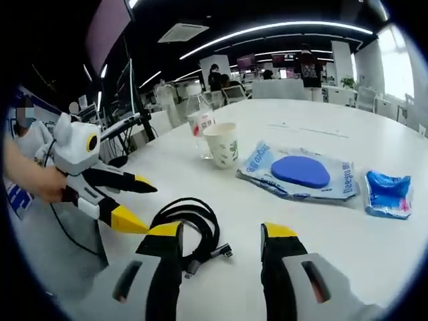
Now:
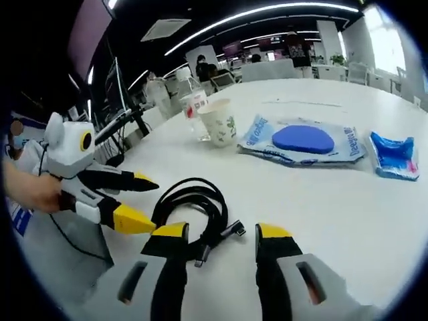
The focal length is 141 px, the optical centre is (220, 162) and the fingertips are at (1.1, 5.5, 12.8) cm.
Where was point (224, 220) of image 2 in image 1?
[215, 241]
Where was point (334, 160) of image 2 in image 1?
[326, 196]
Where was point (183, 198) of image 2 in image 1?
[179, 214]
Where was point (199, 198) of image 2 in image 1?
[194, 216]
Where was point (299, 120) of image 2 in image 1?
[300, 150]
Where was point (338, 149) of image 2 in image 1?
[332, 185]
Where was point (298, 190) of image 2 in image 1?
[287, 223]
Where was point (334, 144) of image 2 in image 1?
[329, 180]
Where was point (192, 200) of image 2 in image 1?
[187, 217]
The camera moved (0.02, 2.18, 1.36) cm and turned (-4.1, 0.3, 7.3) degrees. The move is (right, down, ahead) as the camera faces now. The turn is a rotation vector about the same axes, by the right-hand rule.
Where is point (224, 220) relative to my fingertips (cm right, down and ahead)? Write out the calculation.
Match in image 1: (215, 241)
Lens distortion: too large to triangulate
Depth ≈ 14.1 cm
Right of the camera ≈ 0.4 cm
Down from the camera ≈ 6.1 cm
Offset = (right, down, depth) − fingertips = (0.4, 6.1, 14.1) − (1.1, 5.5, 12.8) = (-0.7, 0.6, 1.3) cm
Is that point where the fingertips would close? maybe
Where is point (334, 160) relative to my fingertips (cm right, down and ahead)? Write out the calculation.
Match in image 1: (326, 196)
Lens distortion: too large to triangulate
Depth ≈ 14.9 cm
Right of the camera ≈ 15.8 cm
Down from the camera ≈ -0.4 cm
Offset = (right, down, depth) − fingertips = (15.8, -0.4, 14.9) − (1.1, 5.5, 12.8) = (14.7, -5.9, 2.1) cm
Is that point where the fingertips would close? no
